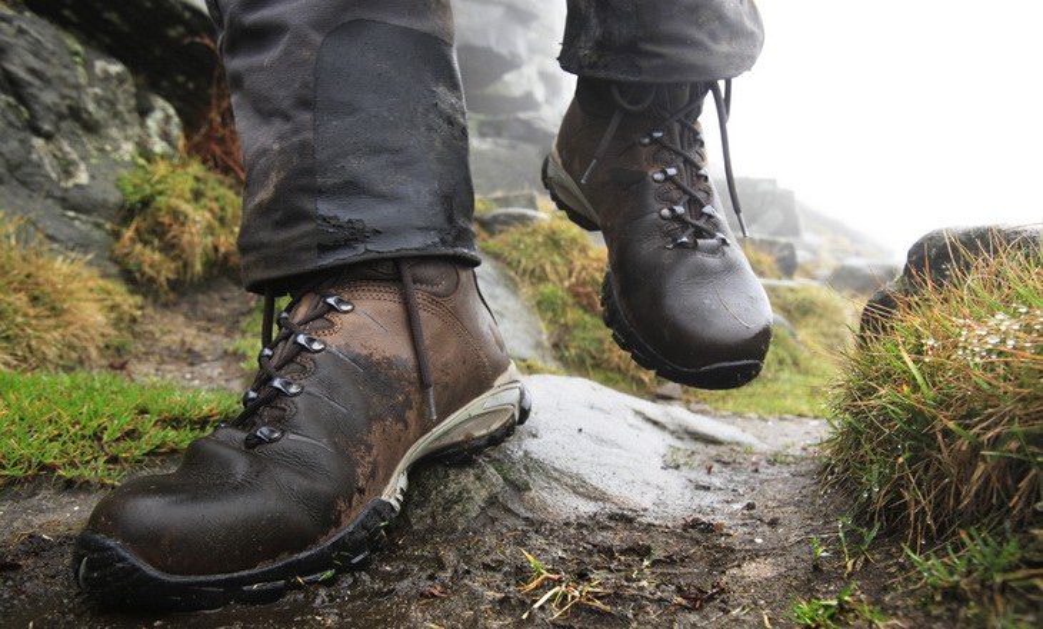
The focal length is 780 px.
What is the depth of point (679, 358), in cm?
59.6
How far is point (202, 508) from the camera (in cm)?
43.6
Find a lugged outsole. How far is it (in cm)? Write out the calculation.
Pixel: (287, 573)
Opposite edges: (103, 603), (527, 415)
Apparent size = √((527 - 103)² + (603 - 415)²) = 464 px
Actual size ≈ 25.9 cm
Depth = focal length · actual size / apparent size = 780 · 25.9 / 464 = 43.5 cm
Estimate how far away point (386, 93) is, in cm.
52.4
